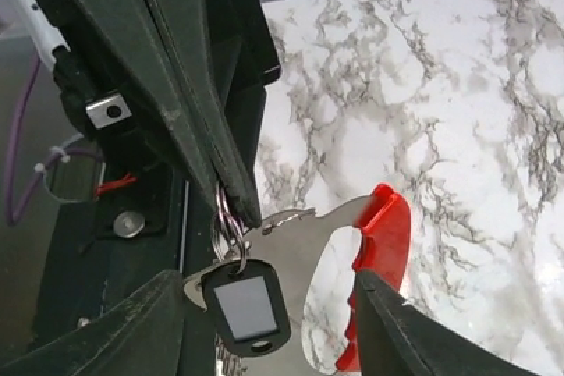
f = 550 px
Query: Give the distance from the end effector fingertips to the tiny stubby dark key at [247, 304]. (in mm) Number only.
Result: 8
